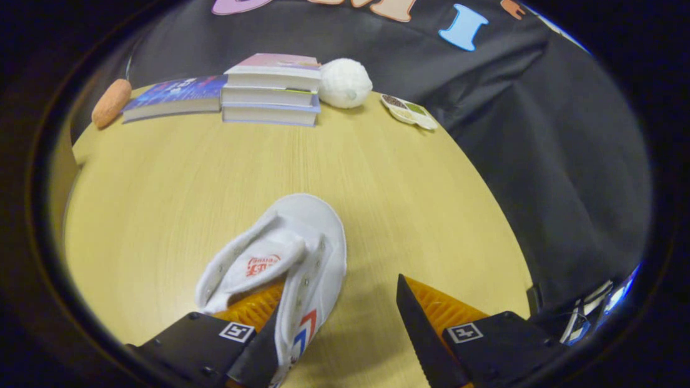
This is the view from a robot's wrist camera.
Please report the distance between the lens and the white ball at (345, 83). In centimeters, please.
36.4cm

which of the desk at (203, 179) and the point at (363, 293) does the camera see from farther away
the desk at (203, 179)

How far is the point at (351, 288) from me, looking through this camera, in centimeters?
18.3cm

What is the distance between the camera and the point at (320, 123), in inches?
15.3in

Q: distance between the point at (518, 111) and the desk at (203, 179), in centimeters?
105.1cm

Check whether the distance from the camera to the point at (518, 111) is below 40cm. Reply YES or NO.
NO

